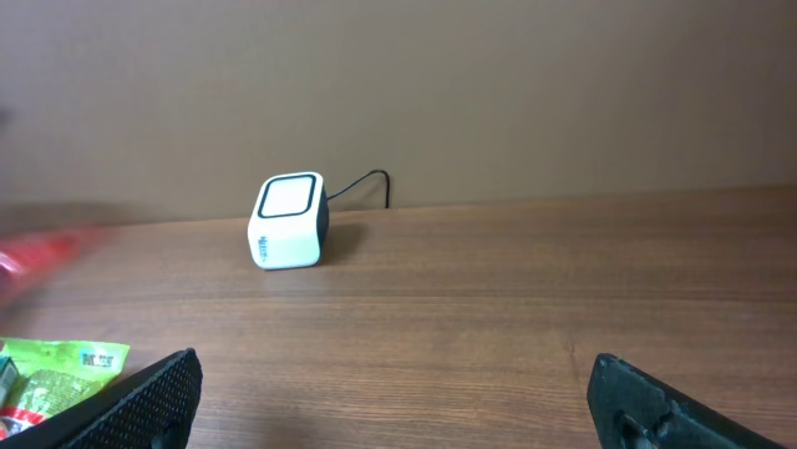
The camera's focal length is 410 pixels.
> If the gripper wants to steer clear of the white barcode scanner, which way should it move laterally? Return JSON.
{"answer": "right"}
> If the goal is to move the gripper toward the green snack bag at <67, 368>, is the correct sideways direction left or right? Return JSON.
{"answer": "left"}
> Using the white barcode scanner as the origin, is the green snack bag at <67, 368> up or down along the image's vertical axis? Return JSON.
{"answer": "down"}
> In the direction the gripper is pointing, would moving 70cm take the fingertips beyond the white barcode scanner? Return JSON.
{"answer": true}
